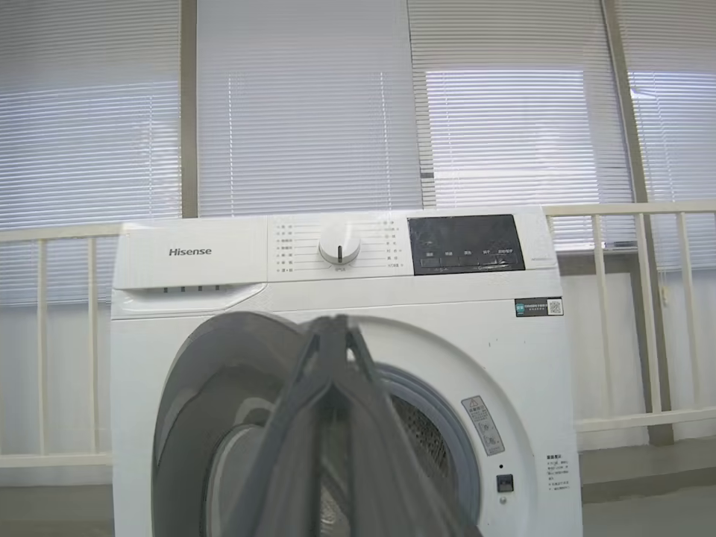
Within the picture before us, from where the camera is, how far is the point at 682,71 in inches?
58.20

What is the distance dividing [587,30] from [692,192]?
0.772 metres

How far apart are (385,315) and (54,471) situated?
1489mm

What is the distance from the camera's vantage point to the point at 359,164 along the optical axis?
1374 millimetres

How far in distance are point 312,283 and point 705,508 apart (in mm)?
1518

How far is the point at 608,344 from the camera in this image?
138.2 cm

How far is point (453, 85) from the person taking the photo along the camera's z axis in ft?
4.656

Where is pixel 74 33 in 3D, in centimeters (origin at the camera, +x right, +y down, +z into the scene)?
(-109.7, -90.9, 131.1)

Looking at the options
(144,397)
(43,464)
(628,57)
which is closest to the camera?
(144,397)

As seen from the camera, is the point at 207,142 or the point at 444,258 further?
the point at 207,142

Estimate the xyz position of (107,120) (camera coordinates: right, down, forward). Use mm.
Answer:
(-935, -553, 1304)

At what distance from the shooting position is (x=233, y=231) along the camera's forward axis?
47.5 centimetres

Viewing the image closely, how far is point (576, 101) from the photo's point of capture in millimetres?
1453

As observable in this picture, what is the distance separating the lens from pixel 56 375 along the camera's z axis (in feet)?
3.832

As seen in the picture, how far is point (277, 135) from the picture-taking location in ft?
4.444

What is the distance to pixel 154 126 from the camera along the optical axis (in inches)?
51.88

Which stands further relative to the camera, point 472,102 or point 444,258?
point 472,102

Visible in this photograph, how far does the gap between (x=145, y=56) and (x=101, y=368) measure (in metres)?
1.150

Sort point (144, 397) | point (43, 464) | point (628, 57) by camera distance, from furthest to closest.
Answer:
point (628, 57) > point (43, 464) > point (144, 397)

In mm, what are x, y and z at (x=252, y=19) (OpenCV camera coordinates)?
(-409, -963, 1370)

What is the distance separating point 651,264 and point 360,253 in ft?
4.521

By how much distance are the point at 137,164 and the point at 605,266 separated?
179.5 centimetres
